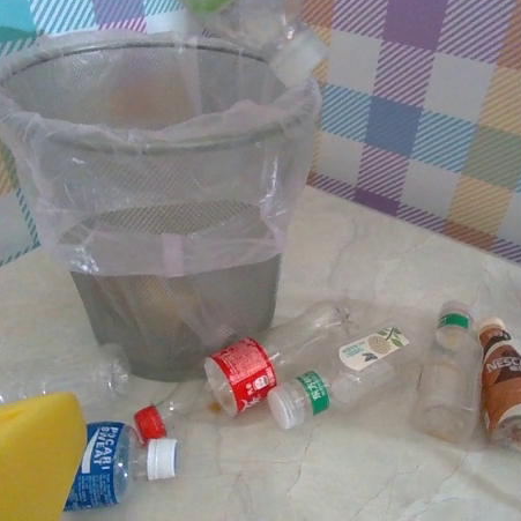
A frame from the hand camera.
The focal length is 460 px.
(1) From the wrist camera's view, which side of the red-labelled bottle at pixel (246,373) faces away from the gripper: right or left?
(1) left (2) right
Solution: 1
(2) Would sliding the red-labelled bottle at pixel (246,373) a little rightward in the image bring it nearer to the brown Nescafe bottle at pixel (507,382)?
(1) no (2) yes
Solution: 2
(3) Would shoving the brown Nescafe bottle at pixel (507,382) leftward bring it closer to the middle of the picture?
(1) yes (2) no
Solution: 1
